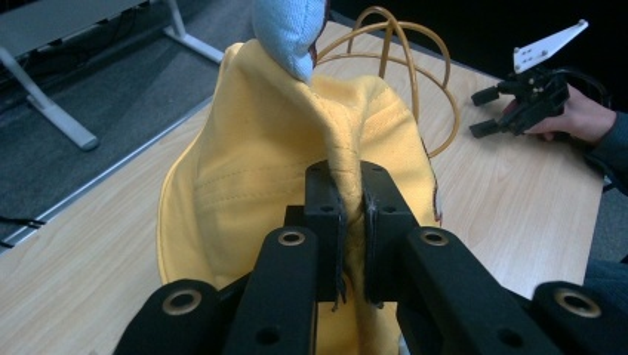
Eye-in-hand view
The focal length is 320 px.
Say which is more distant from the camera: point <551, 274> or point <105, 119>.
A. point <551, 274>
B. point <105, 119>
B.
Let me know the depth of point <42, 241>.
A. 156.5 centimetres
B. 40.9 centimetres
C. 80.0 centimetres
B.
Roughly how far is point <216, 49> from point <276, 104> in the actual scene?
A. 118.0 centimetres
B. 178.1 centimetres
B.
Looking at this photo, what's the depth of point <89, 64>?
A. 106.0 centimetres
B. 162.0 centimetres
C. 247.8 centimetres
D. 69.3 centimetres
B.
How far into the scene is point <276, 104>, counting from the camera?
A. 24.0 centimetres
B. 12.6 centimetres
B.
